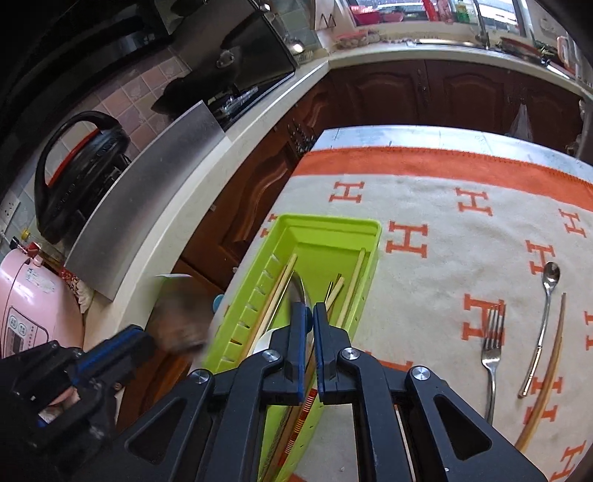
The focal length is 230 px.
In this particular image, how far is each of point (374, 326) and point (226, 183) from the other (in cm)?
28.8

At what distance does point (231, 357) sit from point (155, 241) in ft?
0.571

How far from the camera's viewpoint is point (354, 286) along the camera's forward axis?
0.218 m

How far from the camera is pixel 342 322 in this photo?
0.200m

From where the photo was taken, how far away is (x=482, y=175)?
0.768ft

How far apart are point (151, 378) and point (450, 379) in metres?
0.372

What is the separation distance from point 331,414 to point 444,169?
1.083 ft

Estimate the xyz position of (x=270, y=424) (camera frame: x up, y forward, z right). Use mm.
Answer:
(-164, 173, -36)

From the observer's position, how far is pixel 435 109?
620 millimetres

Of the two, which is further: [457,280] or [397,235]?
[397,235]

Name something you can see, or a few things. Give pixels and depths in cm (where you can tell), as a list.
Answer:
- fork (493, 334): 14.4 cm
- single chopstick (545, 386)
- cream cloth (445, 230): 21.9 cm
- small spoon (550, 276)

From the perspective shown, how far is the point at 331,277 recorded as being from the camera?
0.787 feet

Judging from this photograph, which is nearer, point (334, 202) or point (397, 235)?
point (397, 235)

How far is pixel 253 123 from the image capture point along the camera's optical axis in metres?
0.358

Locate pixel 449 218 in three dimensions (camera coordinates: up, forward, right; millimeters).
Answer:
(42, 224, 165)

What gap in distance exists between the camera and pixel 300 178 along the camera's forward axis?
362 millimetres

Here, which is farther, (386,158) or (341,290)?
(386,158)

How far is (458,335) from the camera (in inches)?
6.29
